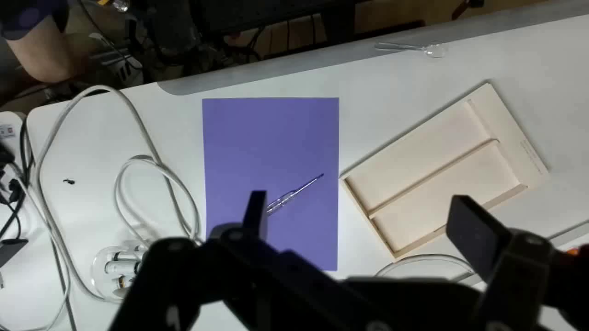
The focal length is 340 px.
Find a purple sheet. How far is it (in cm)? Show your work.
Position in the image: (270, 134)
Edge pixels: (205, 184), (337, 184)
Span in the image = 337 - 205 = 132 px
Physical span ≈ 25.6 cm
Depth = focal length * physical span / span in the image = 340 * 25.6 / 132 = 65.9 cm
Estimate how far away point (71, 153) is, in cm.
69.9
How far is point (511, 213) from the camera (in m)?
0.584
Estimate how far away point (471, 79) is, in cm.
56.4
